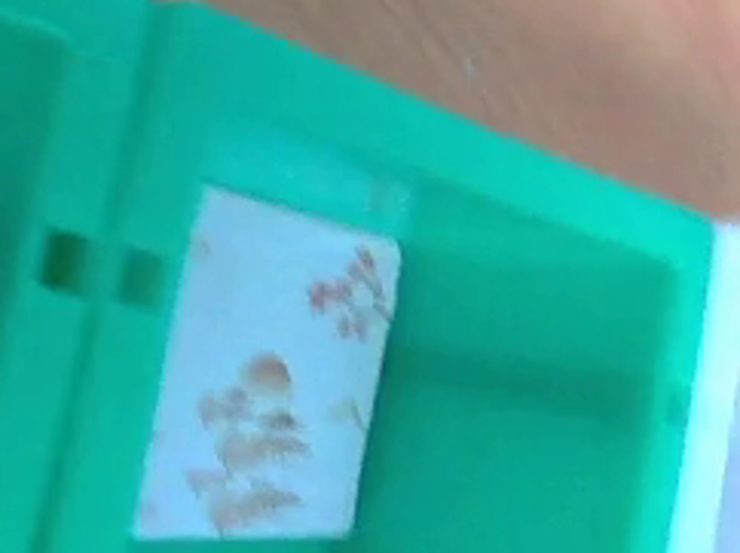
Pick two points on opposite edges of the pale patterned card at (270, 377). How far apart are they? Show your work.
Physical span ≈ 6.6 cm
Edge pixels: (239, 539), (303, 215)
Span in the image = sqrt((303 - 239)^2 + (539 - 215)^2) = 330 px
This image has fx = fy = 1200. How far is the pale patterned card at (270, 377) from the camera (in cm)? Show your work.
Distance = focal length * physical span / span in the image = 1200 * 6.6 / 330 = 24.0 cm
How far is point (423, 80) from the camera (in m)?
0.281
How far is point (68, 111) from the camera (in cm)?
13.9
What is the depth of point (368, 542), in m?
0.254
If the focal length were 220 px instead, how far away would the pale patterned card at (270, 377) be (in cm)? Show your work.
Distance = focal length * physical span / span in the image = 220 * 6.6 / 330 = 4.4 cm
